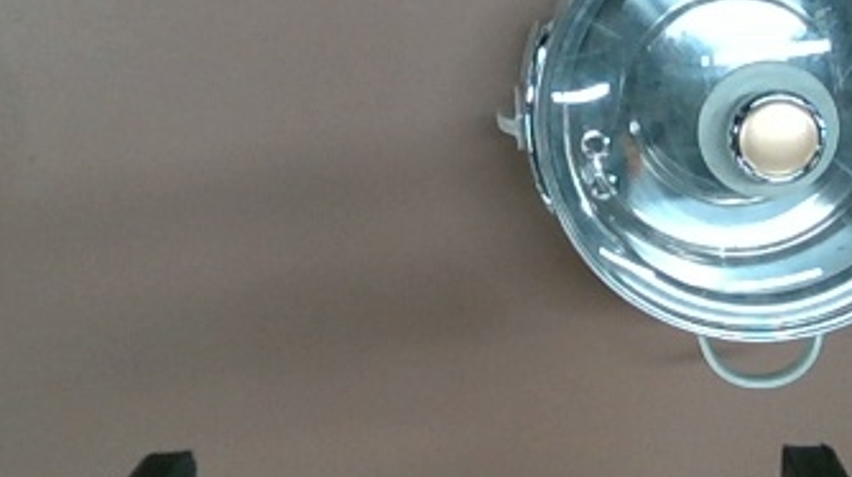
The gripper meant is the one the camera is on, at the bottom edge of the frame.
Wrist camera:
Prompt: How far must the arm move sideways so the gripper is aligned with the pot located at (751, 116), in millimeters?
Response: 106 millimeters right, more or less.

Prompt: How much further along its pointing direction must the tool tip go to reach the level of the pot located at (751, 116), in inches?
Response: 12.3 inches forward.

